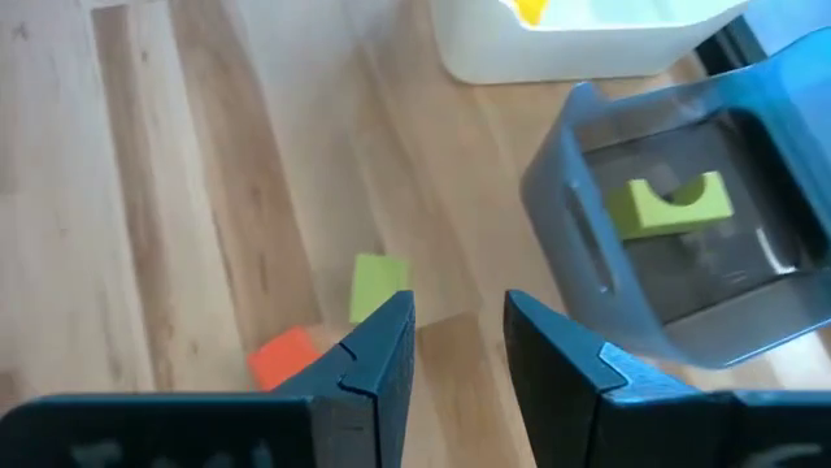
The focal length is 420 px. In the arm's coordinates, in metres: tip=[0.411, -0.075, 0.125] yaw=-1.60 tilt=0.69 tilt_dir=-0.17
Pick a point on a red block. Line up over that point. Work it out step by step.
Red block: pixel (287, 355)
Where the gripper would land: (415, 345)
Offset right in the picture ≈ -0.065 m
Offset up in the picture ≈ -0.007 m
Picture right, in the arm's axes = (cos(yaw), sin(yaw)) = (cos(-1.60), sin(-1.60)) = (-0.029, -1.000)
Picture up, in the arm's axes = (-sin(yaw), cos(yaw)) = (1.000, -0.029)
Move = offset right × picture right + offset up × picture up = -0.065 × (-0.029, -1.000) + (-0.007) × (1.000, -0.029) = (-0.005, 0.065) m
New position = tip + move = (0.411, -0.075) + (-0.005, 0.065) = (0.406, -0.010) m
Distance to move = √((-0.005)² + 0.065²) = 0.065 m
Already lined up (within 0.02 m)? 0.065 ≥ 0.02, so no
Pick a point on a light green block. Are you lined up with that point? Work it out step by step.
Light green block: pixel (379, 284)
Where the gripper would land: (415, 345)
Offset right in the picture ≈ -0.021 m
Offset up in the picture ≈ 0.030 m
Picture right, in the arm's axes = (cos(yaw), sin(yaw)) = (cos(-1.60), sin(-1.60)) = (-0.029, -1.000)
Picture up, in the arm's axes = (-sin(yaw), cos(yaw)) = (1.000, -0.029)
Move = offset right × picture right + offset up × picture up = -0.021 × (-0.029, -1.000) + 0.030 × (1.000, -0.029) = (0.031, 0.020) m
New position = tip + move = (0.411, -0.075) + (0.031, 0.020) = (0.442, -0.055) m
Distance to move = √(0.031² + 0.020²) = 0.037 m
Lined up (within 0.02 m)? 0.037 ≥ 0.02, so no
